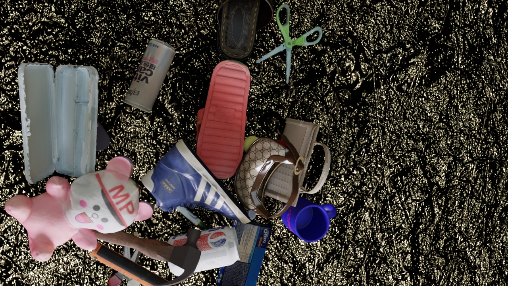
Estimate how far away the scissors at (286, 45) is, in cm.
79.6
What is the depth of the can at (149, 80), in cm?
70.8
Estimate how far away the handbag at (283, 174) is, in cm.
72.3
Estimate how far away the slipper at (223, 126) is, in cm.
74.7
